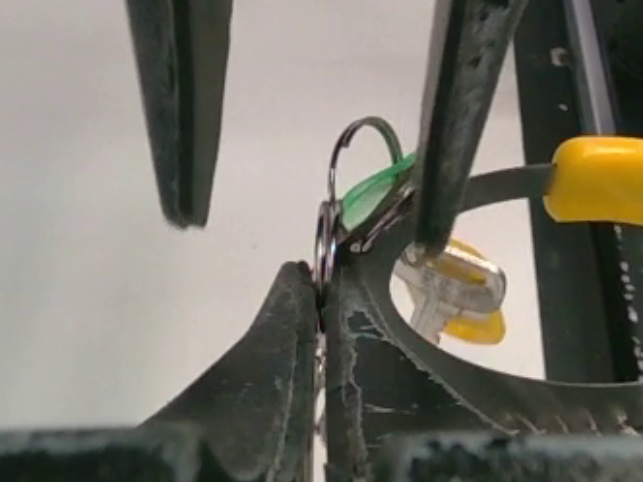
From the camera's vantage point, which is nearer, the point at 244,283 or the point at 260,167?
the point at 244,283

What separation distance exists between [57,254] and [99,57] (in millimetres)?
151

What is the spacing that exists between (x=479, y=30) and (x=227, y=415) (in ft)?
0.188

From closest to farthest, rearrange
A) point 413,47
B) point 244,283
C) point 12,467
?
point 12,467 < point 244,283 < point 413,47

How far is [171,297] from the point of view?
414 millimetres

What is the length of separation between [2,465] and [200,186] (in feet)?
0.308

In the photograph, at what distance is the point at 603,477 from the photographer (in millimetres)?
33

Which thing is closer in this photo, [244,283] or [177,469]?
[177,469]

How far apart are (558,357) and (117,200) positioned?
24.1 cm

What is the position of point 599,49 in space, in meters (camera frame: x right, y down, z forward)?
(0.161, -0.111, 0.474)

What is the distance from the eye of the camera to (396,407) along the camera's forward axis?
0.283 feet

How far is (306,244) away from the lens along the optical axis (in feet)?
1.389

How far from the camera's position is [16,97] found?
1.673ft

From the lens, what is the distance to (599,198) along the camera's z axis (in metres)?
0.150

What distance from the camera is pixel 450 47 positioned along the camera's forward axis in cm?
10.7

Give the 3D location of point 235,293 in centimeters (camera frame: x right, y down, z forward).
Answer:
(-4.2, 2.5, 41.1)

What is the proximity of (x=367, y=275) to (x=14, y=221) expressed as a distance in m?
0.355

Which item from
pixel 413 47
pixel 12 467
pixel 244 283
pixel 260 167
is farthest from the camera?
pixel 413 47

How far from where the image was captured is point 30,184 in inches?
18.33

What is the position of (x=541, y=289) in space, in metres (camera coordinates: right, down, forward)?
(0.105, 0.023, 0.401)

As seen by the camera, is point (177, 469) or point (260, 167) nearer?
point (177, 469)

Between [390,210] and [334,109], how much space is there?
1.102 ft

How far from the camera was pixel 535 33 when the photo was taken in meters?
0.511
